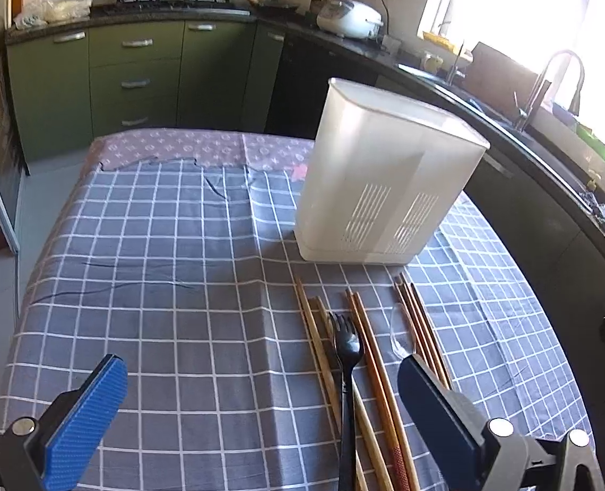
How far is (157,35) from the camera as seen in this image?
1222 millimetres

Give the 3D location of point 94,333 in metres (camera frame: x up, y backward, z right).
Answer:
(-0.064, -0.201, -0.154)

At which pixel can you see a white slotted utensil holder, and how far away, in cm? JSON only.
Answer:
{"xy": [386, 181], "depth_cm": 25.4}

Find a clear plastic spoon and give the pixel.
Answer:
[403, 338]

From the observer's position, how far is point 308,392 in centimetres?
22.0

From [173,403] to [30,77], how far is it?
1.63 m

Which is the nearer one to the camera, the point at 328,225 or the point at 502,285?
the point at 328,225

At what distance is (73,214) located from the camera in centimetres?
27.7

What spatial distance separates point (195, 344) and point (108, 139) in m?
0.35

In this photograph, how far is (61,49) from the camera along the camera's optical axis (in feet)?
3.18

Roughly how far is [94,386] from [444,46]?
1.72 m

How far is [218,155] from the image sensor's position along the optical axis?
1.365 feet

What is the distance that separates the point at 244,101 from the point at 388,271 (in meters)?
1.76

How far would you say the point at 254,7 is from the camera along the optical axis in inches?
60.56

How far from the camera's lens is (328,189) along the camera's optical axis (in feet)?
0.84

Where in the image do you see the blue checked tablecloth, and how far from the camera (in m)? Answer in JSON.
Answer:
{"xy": [179, 303], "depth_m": 0.243}

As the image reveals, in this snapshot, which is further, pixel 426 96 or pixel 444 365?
pixel 426 96

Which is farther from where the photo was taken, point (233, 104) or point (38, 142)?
point (233, 104)

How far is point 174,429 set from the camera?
0.568 ft

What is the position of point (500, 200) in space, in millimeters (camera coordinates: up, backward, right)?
(133, -794, 562)

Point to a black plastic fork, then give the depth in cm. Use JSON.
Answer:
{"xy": [344, 397], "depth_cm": 21.7}
